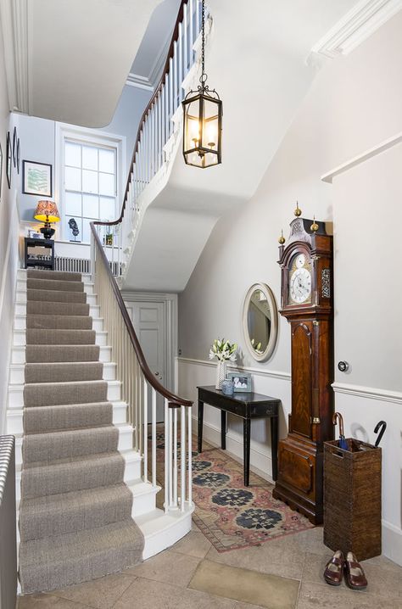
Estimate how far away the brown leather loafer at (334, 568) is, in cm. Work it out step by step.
Edges: (339, 550), (331, 585)
Physical size: about 20.3 cm
Apparent size = sqrt((339 - 331)^2 + (585 - 550)^2) = 36 px
Focal length: about 410 px
Distance = focal length * physical size / apparent size = 410 * 20.3 / 36 = 231.2 cm
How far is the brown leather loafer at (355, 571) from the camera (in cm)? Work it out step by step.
Edges: (351, 552), (354, 589)
Physical size: about 20.8 cm
Apparent size = sqrt((354 - 351)^2 + (589 - 552)^2) = 37 px
Distance = focal length * physical size / apparent size = 410 * 20.8 / 37 = 230.5 cm
